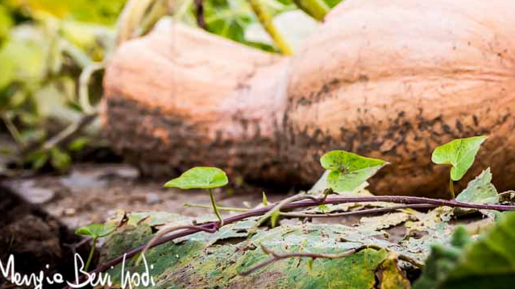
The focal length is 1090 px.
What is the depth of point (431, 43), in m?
0.686
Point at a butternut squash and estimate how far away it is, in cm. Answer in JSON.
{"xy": [353, 91], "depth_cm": 69.7}
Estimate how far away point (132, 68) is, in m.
0.826
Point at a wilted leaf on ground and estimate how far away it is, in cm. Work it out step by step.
Position in the image: (264, 284)
Opposite edges: (111, 272), (400, 274)
Size in pixels = sqrt((400 - 111)^2 + (274 - 272)^2) = 289 px
Physical size: about 14.7 cm
Distance from the camera = focal length * physical size / size in pixels = 1090 * 14.7 / 289 = 55.4 cm
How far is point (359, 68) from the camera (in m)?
0.698
